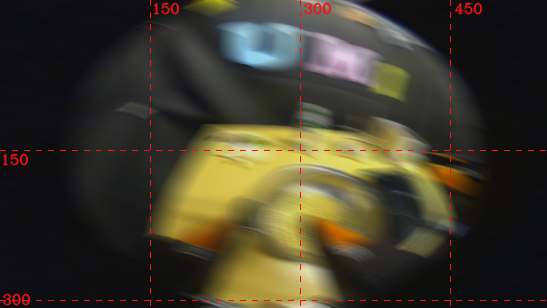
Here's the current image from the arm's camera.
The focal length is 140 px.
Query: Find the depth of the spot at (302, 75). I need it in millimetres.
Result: Approximately 557 mm.
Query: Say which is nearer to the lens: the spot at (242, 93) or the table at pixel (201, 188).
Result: The table at pixel (201, 188).
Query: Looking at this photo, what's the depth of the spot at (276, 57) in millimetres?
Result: Approximately 473 mm.
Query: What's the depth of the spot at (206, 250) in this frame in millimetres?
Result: Approximately 64 mm.
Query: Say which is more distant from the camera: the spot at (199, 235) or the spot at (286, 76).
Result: The spot at (286, 76).
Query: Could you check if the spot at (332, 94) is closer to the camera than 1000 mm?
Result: Yep.
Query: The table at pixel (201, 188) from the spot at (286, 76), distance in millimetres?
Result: Approximately 642 mm.
